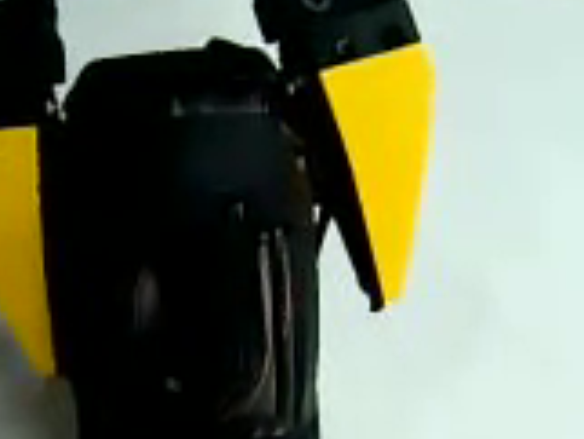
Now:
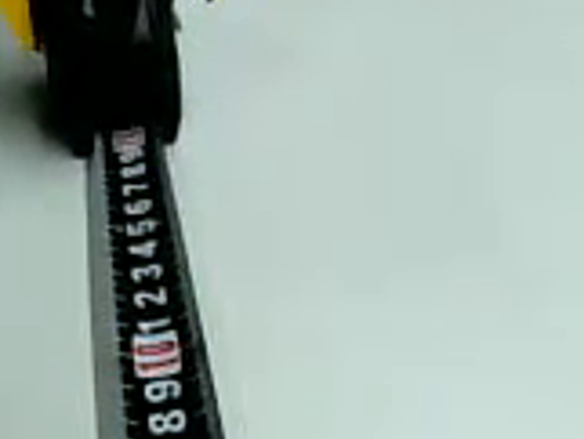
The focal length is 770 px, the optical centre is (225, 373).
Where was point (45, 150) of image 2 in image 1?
out of view
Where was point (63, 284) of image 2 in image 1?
out of view
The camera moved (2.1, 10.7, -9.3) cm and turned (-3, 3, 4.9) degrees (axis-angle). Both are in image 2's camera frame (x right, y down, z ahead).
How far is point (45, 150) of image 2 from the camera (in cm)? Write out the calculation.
Same point in image 1: out of view, so can't triangulate
Depth ≈ 25.9 cm
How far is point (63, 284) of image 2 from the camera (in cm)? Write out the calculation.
Same point in image 1: out of view, so can't triangulate
Depth ≈ 21.3 cm
